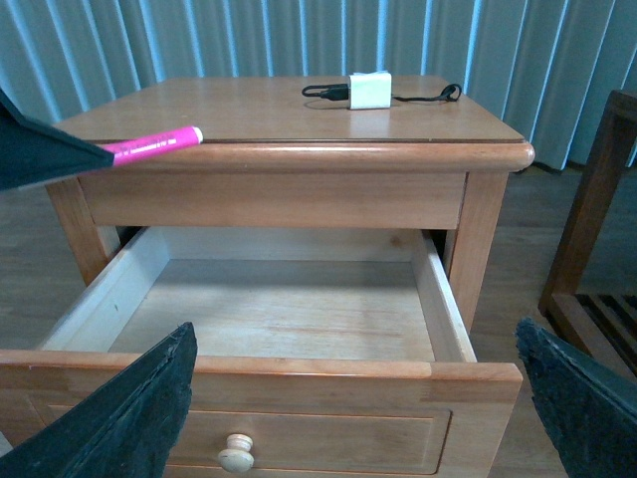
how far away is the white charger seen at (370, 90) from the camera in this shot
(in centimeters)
Depth: 45.0 centimeters.
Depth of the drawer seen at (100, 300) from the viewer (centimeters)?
Roughly 39.1 centimeters from the viewpoint.
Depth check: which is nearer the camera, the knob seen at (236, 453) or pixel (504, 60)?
The knob seen at (236, 453) is in front.
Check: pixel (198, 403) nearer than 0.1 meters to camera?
no
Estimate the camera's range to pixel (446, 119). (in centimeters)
41.1 centimeters or so.
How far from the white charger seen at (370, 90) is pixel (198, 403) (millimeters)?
They're about 366 millimeters apart.
